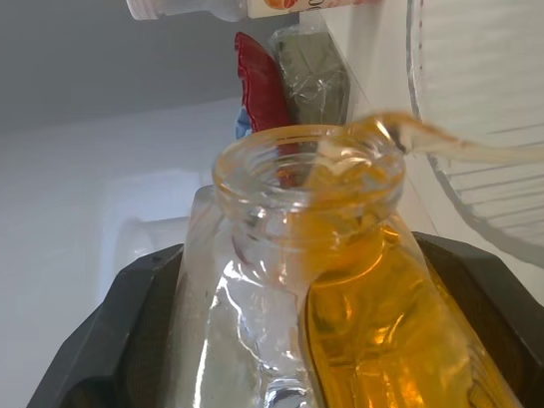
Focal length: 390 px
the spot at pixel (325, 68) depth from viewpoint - 16.0 inches
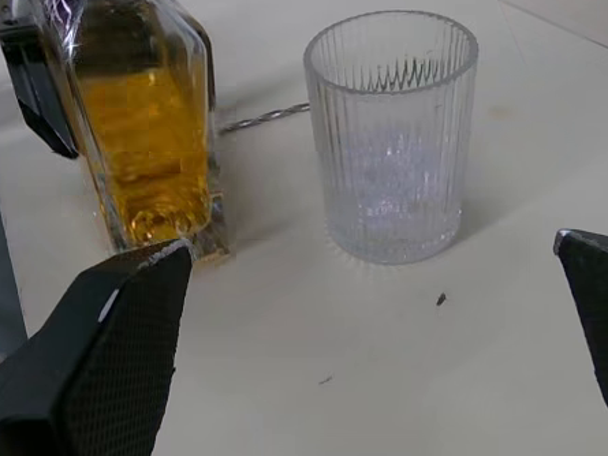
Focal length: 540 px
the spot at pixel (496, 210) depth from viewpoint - 10.5 inches
